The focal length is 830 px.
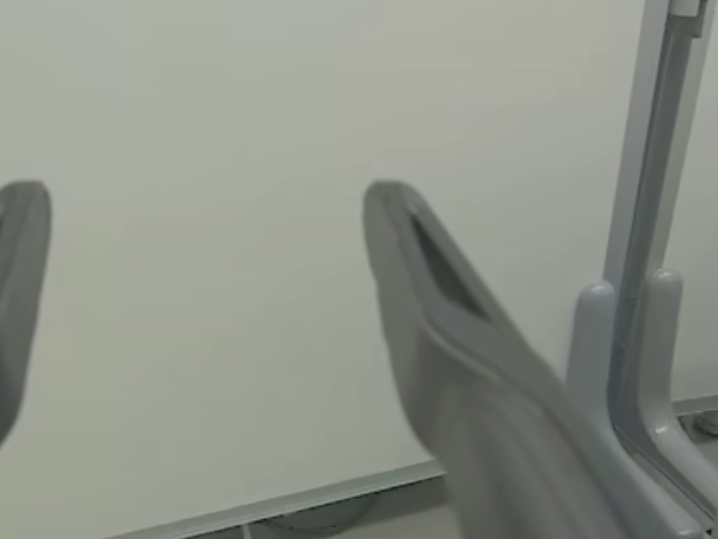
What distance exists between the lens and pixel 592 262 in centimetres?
81.7

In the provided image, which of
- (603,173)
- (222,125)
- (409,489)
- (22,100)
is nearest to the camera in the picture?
(22,100)

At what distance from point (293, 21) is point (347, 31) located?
0.045 metres

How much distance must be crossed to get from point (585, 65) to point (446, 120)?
0.443 feet

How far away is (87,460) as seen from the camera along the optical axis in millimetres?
676

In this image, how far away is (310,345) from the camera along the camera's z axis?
0.719 metres

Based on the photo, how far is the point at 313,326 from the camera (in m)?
0.713

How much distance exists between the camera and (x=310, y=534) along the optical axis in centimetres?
85.7

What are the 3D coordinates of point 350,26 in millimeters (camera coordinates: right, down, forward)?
(-5, -183, 607)

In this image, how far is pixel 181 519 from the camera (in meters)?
0.745

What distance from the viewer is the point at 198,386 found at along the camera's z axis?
2.263ft

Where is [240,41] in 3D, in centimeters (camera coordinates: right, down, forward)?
(-8.4, -16.5, 57.5)

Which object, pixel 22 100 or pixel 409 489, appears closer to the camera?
pixel 22 100

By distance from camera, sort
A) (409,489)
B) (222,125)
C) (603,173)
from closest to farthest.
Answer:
(222,125), (603,173), (409,489)

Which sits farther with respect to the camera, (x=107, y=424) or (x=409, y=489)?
(x=409, y=489)

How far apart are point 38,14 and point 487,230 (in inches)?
16.65

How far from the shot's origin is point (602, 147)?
2.500 feet

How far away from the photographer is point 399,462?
82.1 cm

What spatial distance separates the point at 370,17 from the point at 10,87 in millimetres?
270

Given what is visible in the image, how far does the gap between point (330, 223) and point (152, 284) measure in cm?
15.1

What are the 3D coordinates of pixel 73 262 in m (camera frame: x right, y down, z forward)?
(-0.211, -0.004, 0.595)

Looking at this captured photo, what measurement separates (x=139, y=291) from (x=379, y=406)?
10.30 inches

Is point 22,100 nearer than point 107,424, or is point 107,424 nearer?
point 22,100
